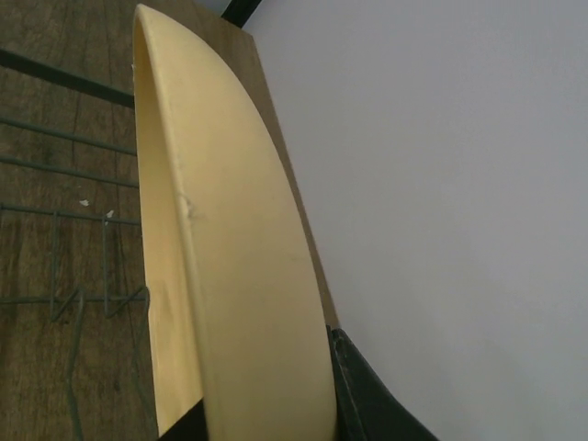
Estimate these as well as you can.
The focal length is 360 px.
Q: the depth at the plate at <230, 267> in mm? Leave out the unit.
A: 54
Q: closer to camera: the surface at <562, 36> or the surface at <389, 378>?
A: surface at <562, 36>
Q: Can you tell how far the surface at <330, 404> is from the camera in mm? Leave out the unit.
A: 60
Q: Estimate the camera's range to the surface at <505, 180>. In mm, please. Leave out the unit.
A: 293
Q: distance the surface at <175, 101> and the plate at <230, 267>
In mm, please. Leave out the unit.
A: 33
Q: How far from the camera would you say the surface at <422, 62> is in mm? Leave out the unit.
A: 361
Q: From where this photo was taken, how far away is the surface at <175, 101> in mm? Leave out the unit.
A: 64
